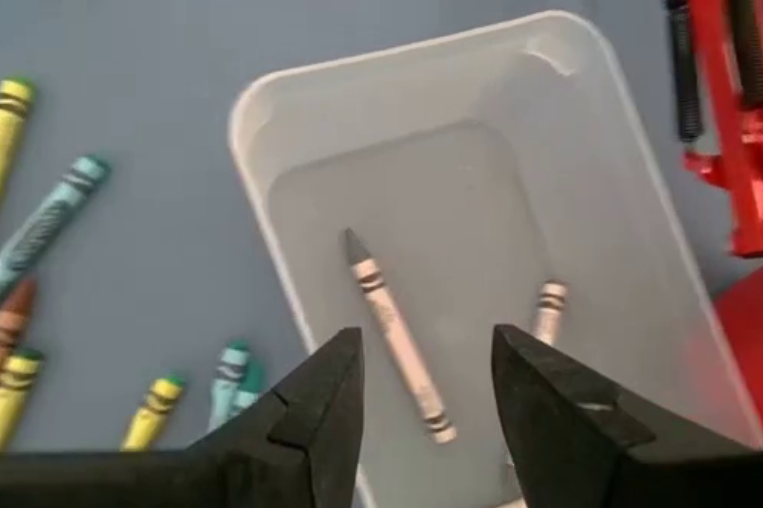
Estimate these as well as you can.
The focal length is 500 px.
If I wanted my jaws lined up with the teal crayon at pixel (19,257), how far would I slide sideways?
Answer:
Left: 13.6cm.
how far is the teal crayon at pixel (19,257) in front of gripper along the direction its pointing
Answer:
~6.7cm.
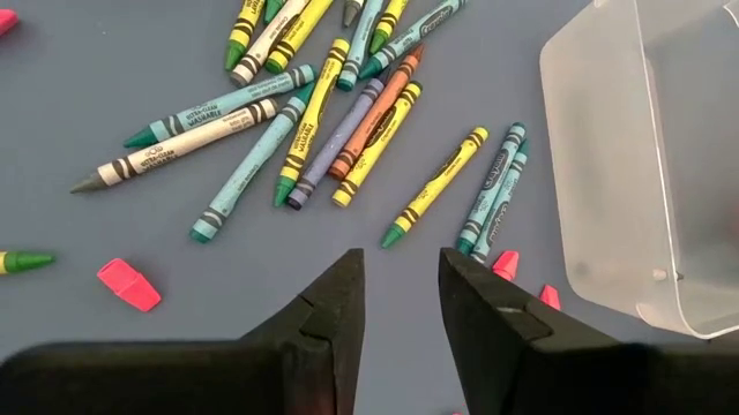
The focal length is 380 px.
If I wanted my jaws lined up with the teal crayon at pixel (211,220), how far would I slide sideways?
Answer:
Left: 7.9cm.
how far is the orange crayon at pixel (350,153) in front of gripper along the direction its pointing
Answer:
~8.9cm.
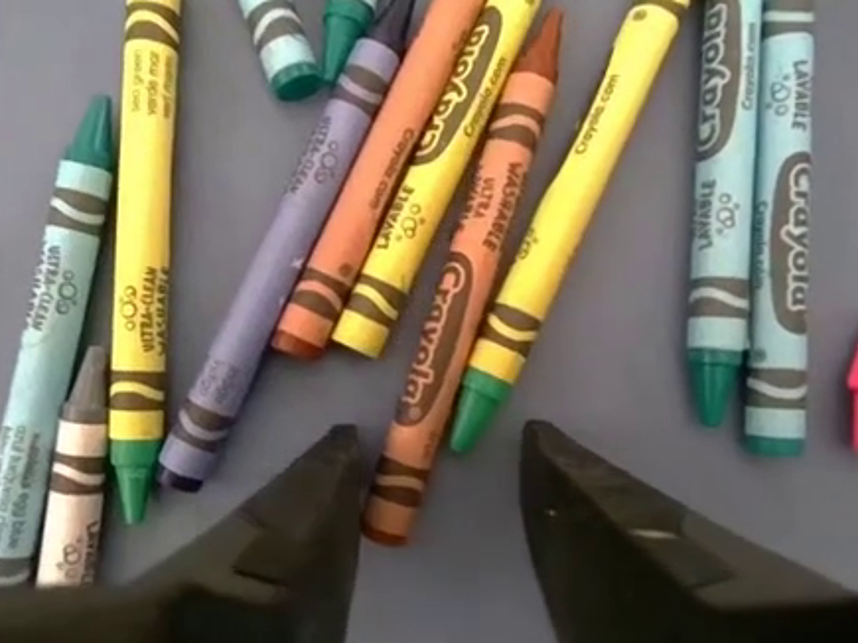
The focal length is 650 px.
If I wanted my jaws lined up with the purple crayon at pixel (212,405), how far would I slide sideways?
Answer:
Left: 3.9cm.
